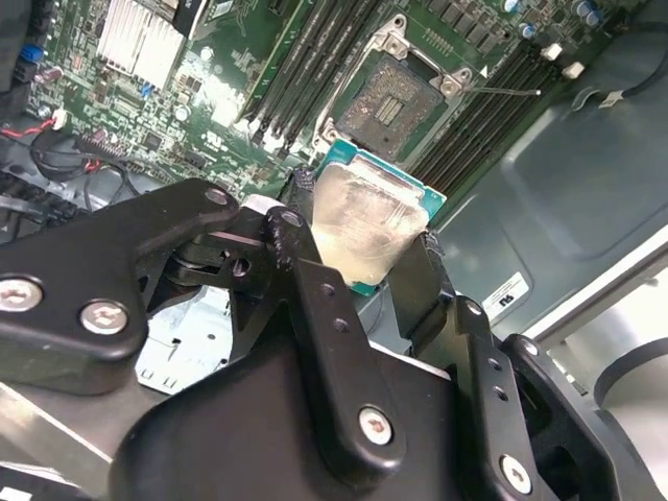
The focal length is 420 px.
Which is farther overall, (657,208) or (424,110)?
(424,110)

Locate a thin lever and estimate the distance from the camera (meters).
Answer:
[503,92], 0.278 meters

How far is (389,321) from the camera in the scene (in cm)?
33.9

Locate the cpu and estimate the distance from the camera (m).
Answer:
(365, 223), 0.146 m

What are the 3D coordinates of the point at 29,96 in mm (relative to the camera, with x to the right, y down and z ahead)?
(-211, -106, 285)

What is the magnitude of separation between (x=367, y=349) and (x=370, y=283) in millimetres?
85

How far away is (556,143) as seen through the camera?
269mm

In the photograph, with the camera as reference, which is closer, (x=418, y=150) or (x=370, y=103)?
(x=370, y=103)

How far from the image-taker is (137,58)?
263 millimetres

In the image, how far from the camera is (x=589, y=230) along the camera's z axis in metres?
0.213

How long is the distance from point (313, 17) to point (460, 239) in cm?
18.1

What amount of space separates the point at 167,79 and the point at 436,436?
0.918 feet

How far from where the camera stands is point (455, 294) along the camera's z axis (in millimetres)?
125

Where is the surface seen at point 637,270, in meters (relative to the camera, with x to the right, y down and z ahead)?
(0.133, 0.010, 0.178)

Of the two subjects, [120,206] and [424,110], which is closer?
[120,206]

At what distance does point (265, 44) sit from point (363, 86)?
6.9 centimetres

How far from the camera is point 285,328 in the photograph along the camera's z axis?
0.287 feet

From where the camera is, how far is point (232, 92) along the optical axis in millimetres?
282

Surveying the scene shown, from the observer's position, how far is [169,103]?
0.287 metres
